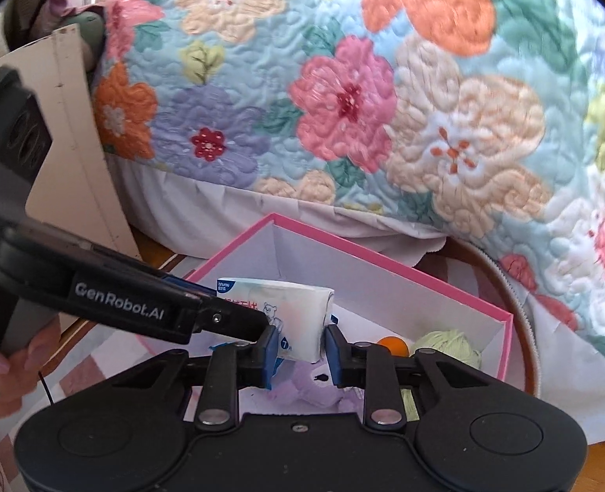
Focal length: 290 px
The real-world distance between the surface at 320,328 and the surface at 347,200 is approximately 22.9 cm.
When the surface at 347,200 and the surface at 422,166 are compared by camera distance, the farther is the surface at 347,200.
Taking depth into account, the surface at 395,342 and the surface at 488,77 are 25.3 cm apart.
